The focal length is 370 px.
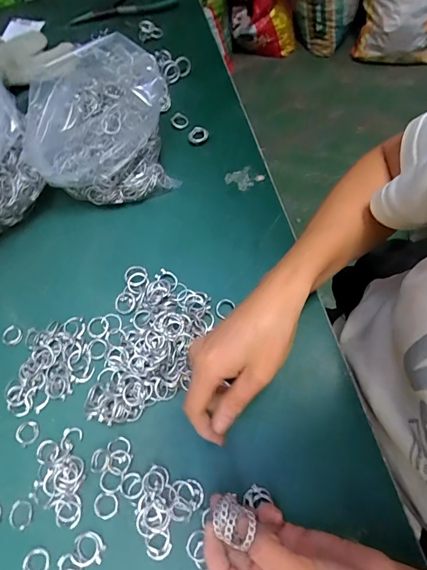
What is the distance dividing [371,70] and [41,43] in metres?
1.563

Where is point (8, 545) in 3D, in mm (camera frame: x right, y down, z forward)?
(-171, 218, 313)

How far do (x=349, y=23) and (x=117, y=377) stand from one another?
184.7 cm

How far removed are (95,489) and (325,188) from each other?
124.6 cm

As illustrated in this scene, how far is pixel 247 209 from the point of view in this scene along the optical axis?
43.9 cm

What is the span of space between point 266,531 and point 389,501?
126 mm

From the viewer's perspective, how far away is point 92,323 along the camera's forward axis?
385 mm

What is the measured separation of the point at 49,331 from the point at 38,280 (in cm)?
6.8

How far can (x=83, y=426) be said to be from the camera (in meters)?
0.346

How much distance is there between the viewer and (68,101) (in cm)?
40.8

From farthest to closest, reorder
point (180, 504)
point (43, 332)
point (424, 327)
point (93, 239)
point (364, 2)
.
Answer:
point (364, 2) > point (93, 239) > point (43, 332) > point (180, 504) > point (424, 327)

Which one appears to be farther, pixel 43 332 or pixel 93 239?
pixel 93 239

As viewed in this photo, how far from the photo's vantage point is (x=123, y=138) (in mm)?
412

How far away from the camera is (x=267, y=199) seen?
0.437 meters

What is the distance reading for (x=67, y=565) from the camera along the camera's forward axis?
30.4 cm

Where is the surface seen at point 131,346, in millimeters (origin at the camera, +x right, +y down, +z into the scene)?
(-80, 61, 367)

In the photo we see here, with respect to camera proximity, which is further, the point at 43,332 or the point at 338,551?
the point at 43,332

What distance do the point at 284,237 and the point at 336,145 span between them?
4.231 ft

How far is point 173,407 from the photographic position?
0.348 metres

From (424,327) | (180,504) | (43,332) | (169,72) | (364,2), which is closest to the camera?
(424,327)

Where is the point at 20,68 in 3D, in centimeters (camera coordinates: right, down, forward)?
(-26.3, -29.5, 51.0)

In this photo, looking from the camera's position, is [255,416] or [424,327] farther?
[255,416]

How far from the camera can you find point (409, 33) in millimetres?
1482
